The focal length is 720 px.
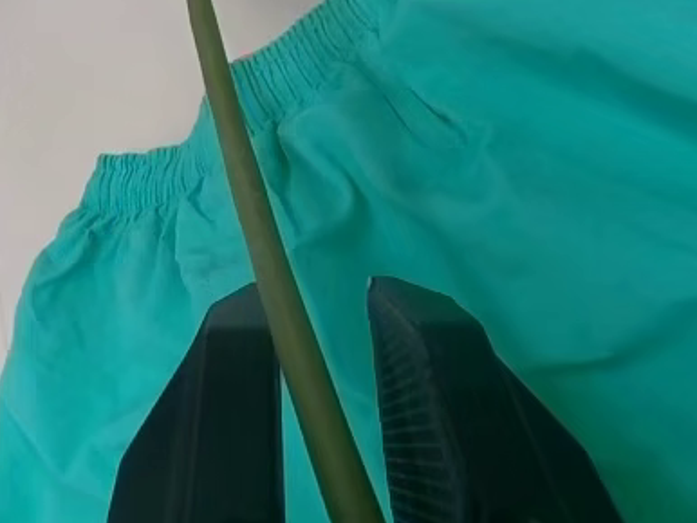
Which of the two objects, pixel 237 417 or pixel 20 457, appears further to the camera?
pixel 20 457

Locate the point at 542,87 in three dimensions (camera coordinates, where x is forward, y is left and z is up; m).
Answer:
(0.172, -0.045, 0.041)

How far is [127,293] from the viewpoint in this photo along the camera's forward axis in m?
0.257

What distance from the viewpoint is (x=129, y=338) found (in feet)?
0.816

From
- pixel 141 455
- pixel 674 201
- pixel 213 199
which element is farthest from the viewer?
pixel 213 199

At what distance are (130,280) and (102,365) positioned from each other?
0.033 m

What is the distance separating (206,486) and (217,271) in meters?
0.158

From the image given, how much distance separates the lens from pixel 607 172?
16.2 cm

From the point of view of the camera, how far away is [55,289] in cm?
27.1

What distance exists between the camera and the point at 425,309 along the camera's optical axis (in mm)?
84

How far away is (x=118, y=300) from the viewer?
0.855 feet

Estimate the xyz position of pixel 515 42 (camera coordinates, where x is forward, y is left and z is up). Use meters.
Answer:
(0.172, -0.039, 0.052)

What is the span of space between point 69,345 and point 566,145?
0.192m

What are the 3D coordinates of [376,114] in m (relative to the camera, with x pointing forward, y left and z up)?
(0.200, -0.007, 0.041)

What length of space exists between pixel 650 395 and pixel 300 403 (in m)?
0.101

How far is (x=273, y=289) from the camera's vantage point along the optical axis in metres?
0.089

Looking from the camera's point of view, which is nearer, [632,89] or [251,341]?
[251,341]

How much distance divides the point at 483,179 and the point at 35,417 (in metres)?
0.187

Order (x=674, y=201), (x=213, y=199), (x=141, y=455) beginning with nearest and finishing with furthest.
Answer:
(x=141, y=455), (x=674, y=201), (x=213, y=199)

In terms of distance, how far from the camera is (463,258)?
0.179 meters

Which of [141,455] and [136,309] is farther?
[136,309]

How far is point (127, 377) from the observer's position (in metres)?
0.243
